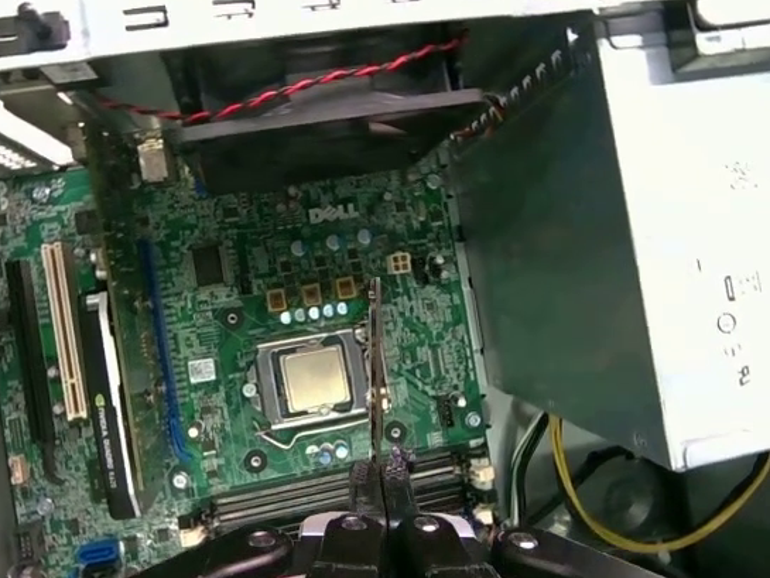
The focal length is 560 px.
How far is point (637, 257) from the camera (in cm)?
16.9
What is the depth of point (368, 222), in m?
0.302
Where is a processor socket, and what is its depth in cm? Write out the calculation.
Pixel: (310, 378)
Edge pixels: (302, 336), (317, 421)
Apparent span = sqrt((317 - 302)^2 + (421 - 336)^2) = 86 px
Actual span: about 4.5 cm
Depth = focal length * actual span / apparent span = 560 * 4.5 / 86 = 29.3 cm
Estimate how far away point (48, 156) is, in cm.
26.1
